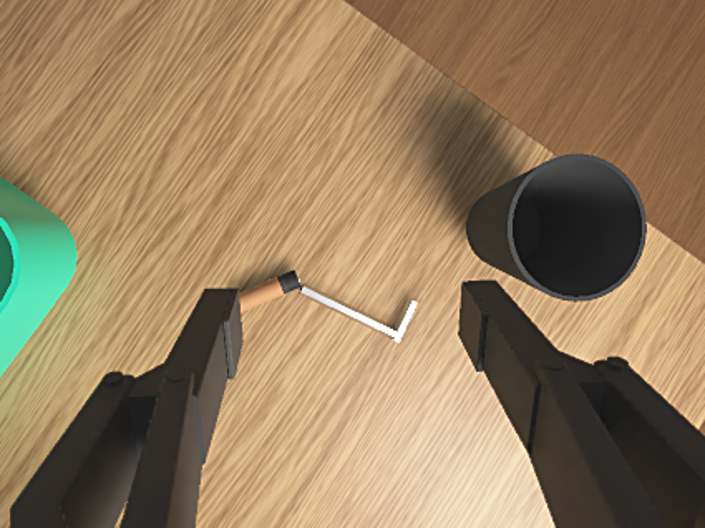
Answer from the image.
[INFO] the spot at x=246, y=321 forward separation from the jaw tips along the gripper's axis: 7.7 inches
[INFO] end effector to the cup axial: 8.4 inches
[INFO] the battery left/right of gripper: Left
